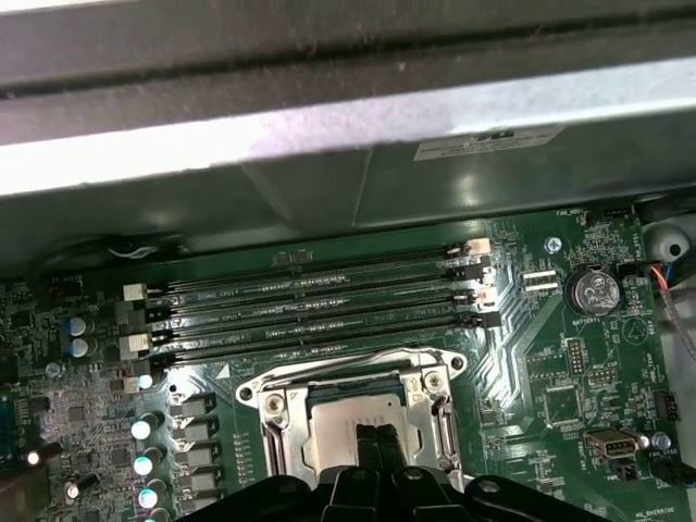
Distance of the surface at 648,196 relative to the surface at 406,50?
199 millimeters.
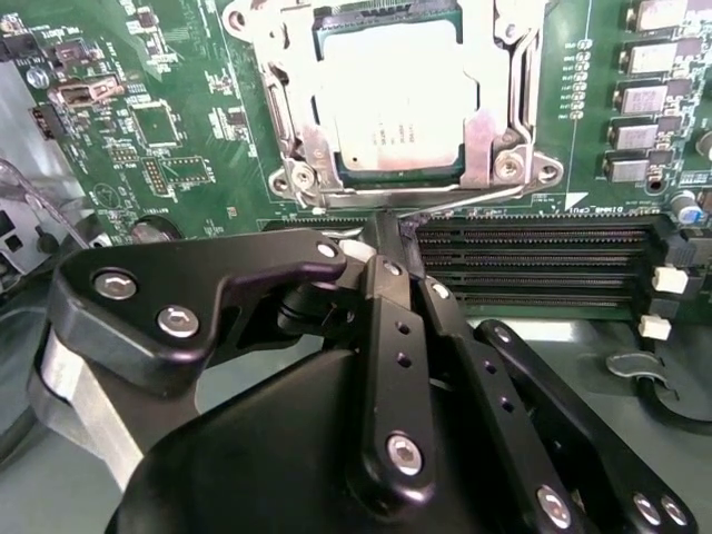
Distance of the surface at 206,118 relative to the surface at 431,221?
90 millimeters.
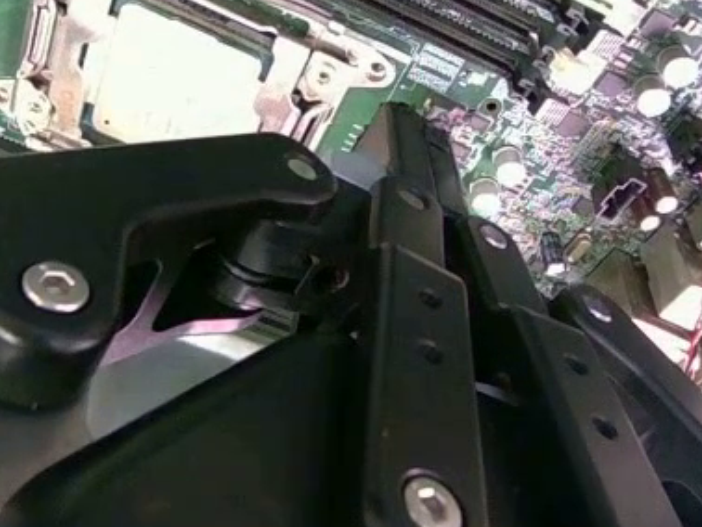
Distance of the surface at 19,487 relative to the surface at 673,488?
82 millimeters.
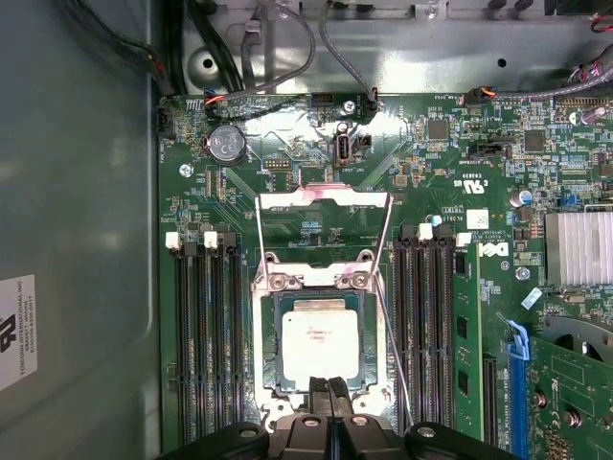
Distance of the surface at 132,117 relative to the surface at 434,175?
168 millimeters.
